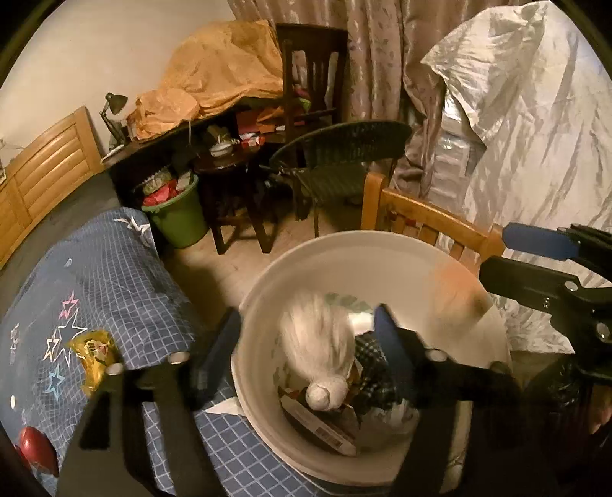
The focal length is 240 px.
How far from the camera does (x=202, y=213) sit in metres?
1.14

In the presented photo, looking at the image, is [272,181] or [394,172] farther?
[272,181]

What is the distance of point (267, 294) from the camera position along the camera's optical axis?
236 mm

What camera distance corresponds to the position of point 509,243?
0.385 feet

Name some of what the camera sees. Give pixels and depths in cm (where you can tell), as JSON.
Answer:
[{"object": "blue checked bedcover", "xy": [114, 275], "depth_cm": 29.6}, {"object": "green bin", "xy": [179, 218], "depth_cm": 102.3}, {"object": "white bucket", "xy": [344, 252], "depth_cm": 27.4}, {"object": "silver plastic sheet", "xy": [536, 133]}, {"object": "wicker chair", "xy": [337, 161], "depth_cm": 66.4}, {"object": "yellow snack wrapper", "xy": [93, 355]}]

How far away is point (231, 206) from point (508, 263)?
1.20 meters

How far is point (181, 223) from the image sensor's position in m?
1.05

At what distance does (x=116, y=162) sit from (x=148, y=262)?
85.3 cm

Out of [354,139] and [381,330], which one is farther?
[354,139]

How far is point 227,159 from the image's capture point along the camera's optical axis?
2.696 feet

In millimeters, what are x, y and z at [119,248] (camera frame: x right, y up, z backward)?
(-386, 9, -363)

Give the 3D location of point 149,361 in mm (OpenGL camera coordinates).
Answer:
(-168, -115, -186)

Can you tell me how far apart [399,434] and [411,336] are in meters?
0.28

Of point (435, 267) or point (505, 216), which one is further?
point (505, 216)

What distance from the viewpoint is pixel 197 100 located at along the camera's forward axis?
0.95 metres

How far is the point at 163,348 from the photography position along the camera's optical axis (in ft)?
0.67

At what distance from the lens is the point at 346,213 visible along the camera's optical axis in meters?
1.24

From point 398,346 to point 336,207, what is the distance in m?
1.24
